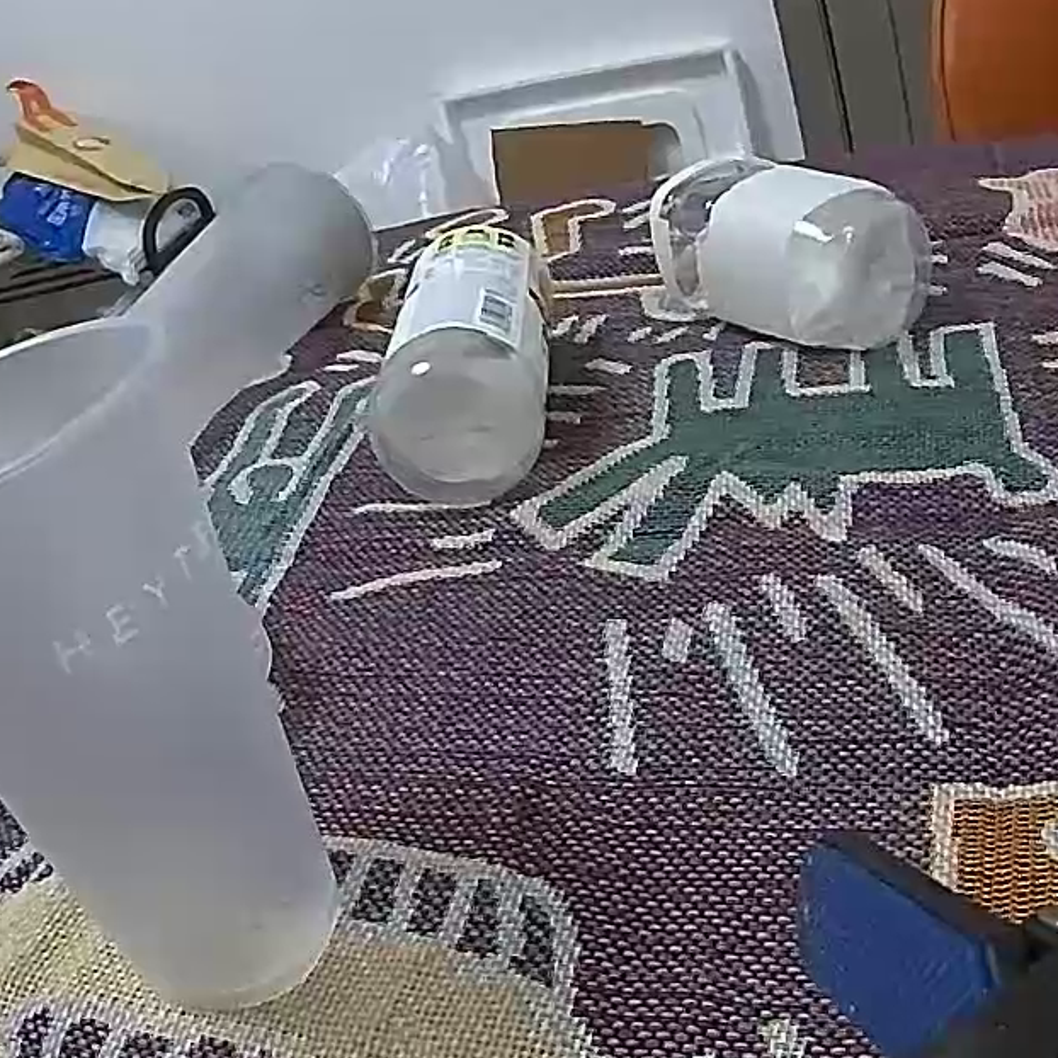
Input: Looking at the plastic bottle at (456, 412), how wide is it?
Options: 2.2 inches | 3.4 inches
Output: 2.2 inches
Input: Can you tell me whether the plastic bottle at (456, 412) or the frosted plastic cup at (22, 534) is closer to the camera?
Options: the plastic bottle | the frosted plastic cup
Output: the frosted plastic cup
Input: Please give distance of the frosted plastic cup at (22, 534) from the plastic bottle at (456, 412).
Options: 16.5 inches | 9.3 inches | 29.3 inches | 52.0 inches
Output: 9.3 inches
